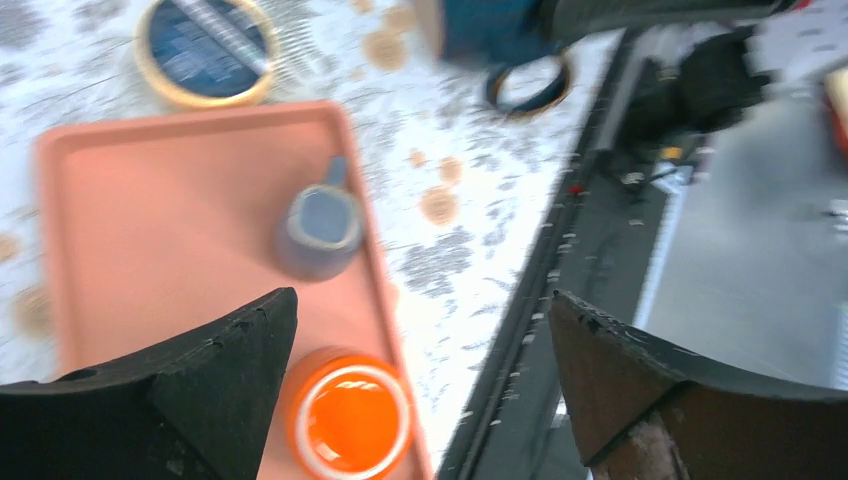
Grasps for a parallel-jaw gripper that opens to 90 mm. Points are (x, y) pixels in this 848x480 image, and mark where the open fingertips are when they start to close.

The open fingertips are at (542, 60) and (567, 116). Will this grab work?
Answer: Yes

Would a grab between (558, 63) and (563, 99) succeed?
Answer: No

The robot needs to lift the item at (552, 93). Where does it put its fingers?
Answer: [[547, 71], [574, 94]]

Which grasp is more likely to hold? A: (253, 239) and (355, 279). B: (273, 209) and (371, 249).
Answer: B

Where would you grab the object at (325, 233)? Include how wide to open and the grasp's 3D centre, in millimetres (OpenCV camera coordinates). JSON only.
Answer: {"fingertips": [[274, 209], [366, 260]], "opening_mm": 74, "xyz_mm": [-75, -7, 310]}

